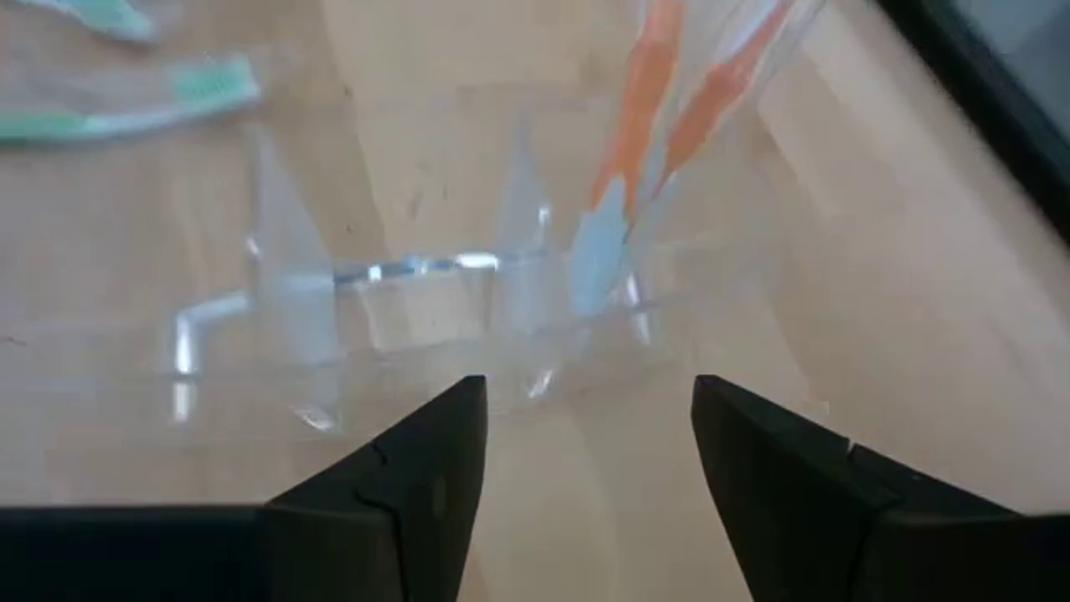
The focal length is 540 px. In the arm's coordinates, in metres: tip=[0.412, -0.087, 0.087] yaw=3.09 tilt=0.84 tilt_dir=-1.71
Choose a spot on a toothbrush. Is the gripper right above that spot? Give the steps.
Toothbrush: pixel (213, 86)
Going straight down, the gripper lands at: (544, 469)
Gap right in the picture ≈ -0.139 m
Gap up in the picture ≈ 0.144 m
Picture right, in the arm's axes = (cos(yaw), sin(yaw)) = (cos(3.09), sin(3.09)) = (-0.999, 0.052)
Picture up, in the arm's axes = (-sin(yaw), cos(yaw)) = (-0.052, -0.999)
Move = gap right * picture right + gap up * picture up = -0.139 * (-0.999, 0.052) + 0.144 * (-0.052, -0.999) = (0.131, -0.151) m
Goal = tip + move = (0.412, -0.087) + (0.131, -0.151) = (0.543, -0.238) m
Distance to move = sqrt(0.131^2 + (-0.151)^2) = 0.200 m
Lined up (within 0.02 m)? 0.200 >= 0.02, so no
